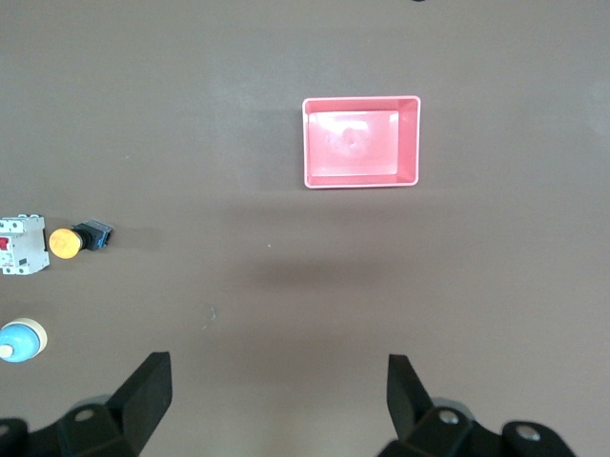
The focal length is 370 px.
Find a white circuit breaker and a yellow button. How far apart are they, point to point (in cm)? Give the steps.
White circuit breaker: pixel (24, 256), depth ≈ 50.1 cm
Yellow button: pixel (64, 242), depth ≈ 46.6 cm
Difference in the image plane ≈ 8.2 cm
Depth difference = 50.1 - 46.6 = 3.5 cm
Total distance = sqrt(difference in the image plane^2 + depth difference^2) = sqrt(8.2^2 + 3.5^2) = 8.9 cm
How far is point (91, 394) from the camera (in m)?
0.598
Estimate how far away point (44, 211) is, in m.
0.535
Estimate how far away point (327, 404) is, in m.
0.611
